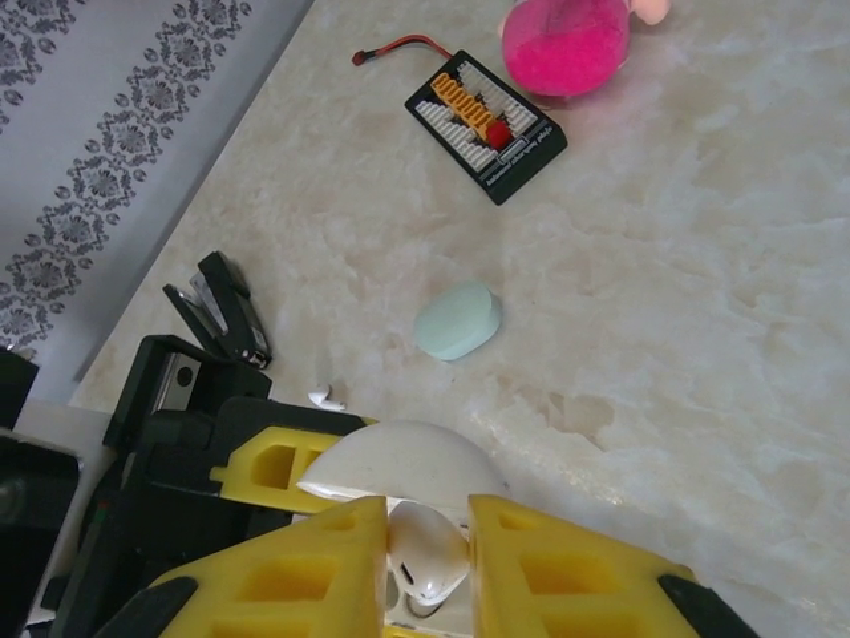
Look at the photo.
Right now, the pale green pebble-shaped case @ (x=457, y=320) is 10 inches from the gripper tips.
